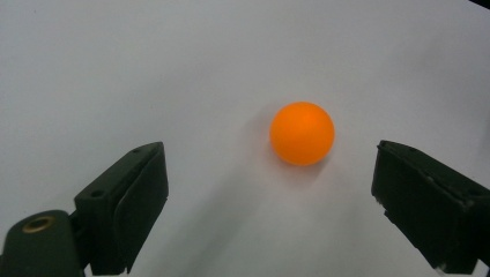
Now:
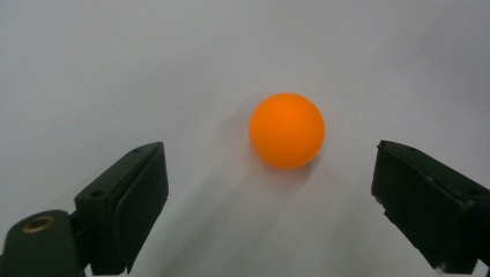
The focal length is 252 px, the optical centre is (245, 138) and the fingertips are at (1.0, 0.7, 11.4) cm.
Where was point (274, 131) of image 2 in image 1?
[292, 133]
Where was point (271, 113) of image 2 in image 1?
[288, 119]
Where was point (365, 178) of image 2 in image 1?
[367, 178]
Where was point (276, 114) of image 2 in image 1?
[294, 120]
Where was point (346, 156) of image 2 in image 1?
[351, 158]
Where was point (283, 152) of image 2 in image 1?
[299, 152]
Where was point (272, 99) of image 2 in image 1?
[290, 107]
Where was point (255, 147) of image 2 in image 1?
[275, 147]
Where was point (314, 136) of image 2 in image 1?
[325, 139]
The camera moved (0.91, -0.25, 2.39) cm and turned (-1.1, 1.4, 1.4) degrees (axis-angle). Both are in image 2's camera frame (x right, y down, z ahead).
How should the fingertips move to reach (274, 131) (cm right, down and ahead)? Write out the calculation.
Same point in image 1: (292, 133)
Lens distortion: small, but there's too little parallax to triangulate reliably
Depth ~ 12.0 cm
Right of the camera = (x - centre x) * depth / focal length = (274 - 245) * 12.0 / 252 = 1.4 cm
Down from the camera = (y - centre y) * depth / focal length = (131 - 138) * 12.0 / 252 = -0.3 cm
From the fingertips = (right, down, depth) - fingertips = (1.4, -0.3, 12.0) - (1.0, 0.7, 11.4) = (0.4, -1.0, 0.6) cm
Between the fingers? maybe
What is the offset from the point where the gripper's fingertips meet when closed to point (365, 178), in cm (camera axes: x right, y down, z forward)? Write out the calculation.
Same point in image 1: (367, 178)
Lens distortion: small
With the camera's turn undone = (367, 178) rotated by (1.1, -1.4, -1.4) degrees = (360, 170)
Parallax in y = 170 - 178 = -8 px, too small to triangulate
Depth ~ 15.0 cm
Right of the camera = (x - centre x) * depth / focal length = (365 - 245) * 15.0 / 252 = 7.1 cm
Down from the camera = (y - centre y) * depth / focal length = (178 - 138) * 15.0 / 252 = 2.4 cm
From the fingertips = (right, down, depth) - fingertips = (7.1, 2.4, 15.0) - (1.0, 0.7, 11.4) = (6.1, 1.7, 3.6) cm
Between the fingers? no
